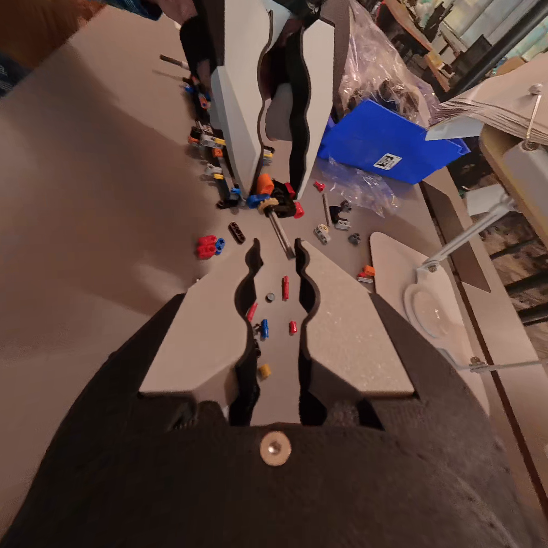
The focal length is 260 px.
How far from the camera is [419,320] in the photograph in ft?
1.037

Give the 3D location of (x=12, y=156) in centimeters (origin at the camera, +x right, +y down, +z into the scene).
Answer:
(-18.9, -8.4, 19.1)

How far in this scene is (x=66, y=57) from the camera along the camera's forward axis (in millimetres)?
254

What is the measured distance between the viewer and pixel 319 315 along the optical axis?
0.278ft

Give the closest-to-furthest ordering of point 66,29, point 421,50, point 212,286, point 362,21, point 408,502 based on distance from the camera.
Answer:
point 408,502 → point 212,286 → point 362,21 → point 66,29 → point 421,50

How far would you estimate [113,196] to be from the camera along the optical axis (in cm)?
21.4

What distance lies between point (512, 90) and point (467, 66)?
5.455 m

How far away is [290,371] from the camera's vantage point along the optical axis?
0.219 metres

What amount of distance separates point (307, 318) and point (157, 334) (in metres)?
0.046

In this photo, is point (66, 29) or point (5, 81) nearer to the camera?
point (5, 81)

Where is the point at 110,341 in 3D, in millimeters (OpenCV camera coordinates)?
(-104, 44, 169)

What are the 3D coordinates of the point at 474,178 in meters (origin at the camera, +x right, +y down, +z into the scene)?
(1.708, -0.806, 2.197)

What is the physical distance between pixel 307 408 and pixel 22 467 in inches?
6.63

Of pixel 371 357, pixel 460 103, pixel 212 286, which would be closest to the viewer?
pixel 371 357

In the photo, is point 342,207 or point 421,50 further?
point 421,50

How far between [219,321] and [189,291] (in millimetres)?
20

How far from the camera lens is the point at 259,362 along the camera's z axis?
0.210 meters

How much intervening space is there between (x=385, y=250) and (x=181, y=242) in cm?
27.4

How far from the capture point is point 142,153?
0.247 metres

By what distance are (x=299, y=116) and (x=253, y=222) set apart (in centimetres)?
12.8

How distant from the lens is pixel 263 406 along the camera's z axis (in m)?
0.196

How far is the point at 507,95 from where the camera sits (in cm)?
27.3

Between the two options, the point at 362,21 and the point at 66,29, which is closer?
the point at 362,21
